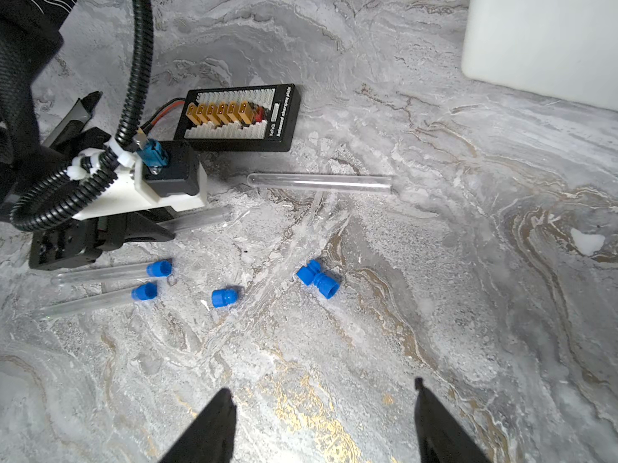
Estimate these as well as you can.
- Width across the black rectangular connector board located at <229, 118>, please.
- approximately 7.2 cm
